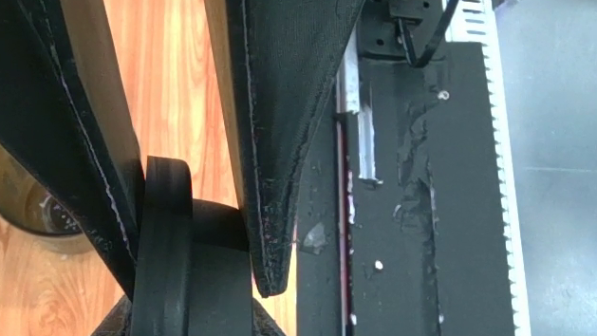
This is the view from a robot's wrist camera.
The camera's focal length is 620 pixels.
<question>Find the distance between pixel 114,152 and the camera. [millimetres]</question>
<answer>Looks like 90 mm.</answer>
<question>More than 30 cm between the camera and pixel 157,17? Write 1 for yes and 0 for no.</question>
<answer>1</answer>
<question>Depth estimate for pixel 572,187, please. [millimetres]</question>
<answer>Close to 513 mm.</answer>
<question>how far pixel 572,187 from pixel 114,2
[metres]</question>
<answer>Straight line: 0.382 m.</answer>
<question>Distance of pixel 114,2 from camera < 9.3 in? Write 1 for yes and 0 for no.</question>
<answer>0</answer>
